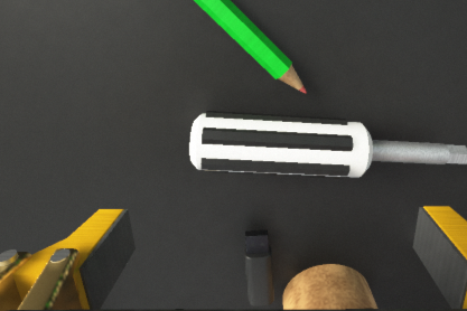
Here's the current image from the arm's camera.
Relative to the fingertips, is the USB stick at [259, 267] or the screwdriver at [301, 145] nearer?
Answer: Weighing the USB stick at [259, 267] against the screwdriver at [301, 145], the one closer to the hand is the screwdriver.
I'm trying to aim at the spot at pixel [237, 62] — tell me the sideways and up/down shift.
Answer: To center the spot at pixel [237, 62] on the tool axis, the gripper moves 1.5 cm left and 5.5 cm up.
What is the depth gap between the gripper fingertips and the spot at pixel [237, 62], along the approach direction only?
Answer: The spot at pixel [237, 62] lies ahead of the gripper tips, along the gripper axis, by 4.0 cm.
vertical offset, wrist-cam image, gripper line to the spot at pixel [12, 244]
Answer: Seen from the wrist camera, the spot at pixel [12, 244] sits off the gripper axis vertically, at 4.3 cm down.
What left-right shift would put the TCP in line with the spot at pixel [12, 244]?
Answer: The side offset from the fingertips to the spot at pixel [12, 244] works out to 14.0 cm left.
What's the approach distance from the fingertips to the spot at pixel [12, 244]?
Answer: The axial distance from the jaws to the spot at pixel [12, 244] is 3.8 cm.
